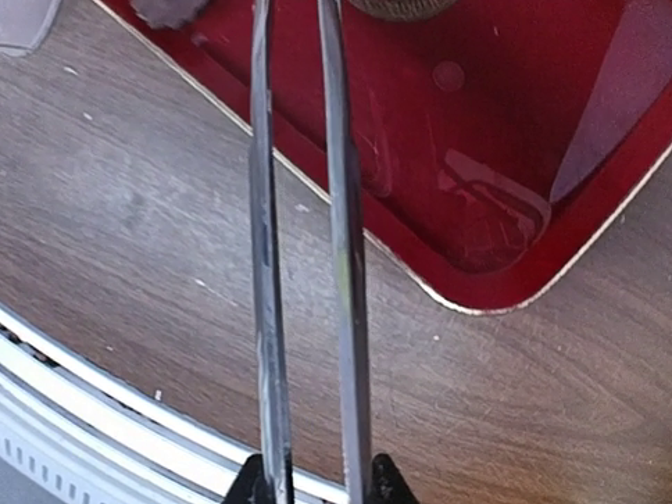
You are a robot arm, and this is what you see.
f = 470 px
Checking: how far is the spot at x=490, y=35 from my camera right now?
~15.1 cm.
Judge whether the spot at x=383, y=153 lies more than 20 cm away from the camera.
No.
Which is farther out, the spot at x=443, y=114 or the spot at x=135, y=253?
The spot at x=135, y=253.
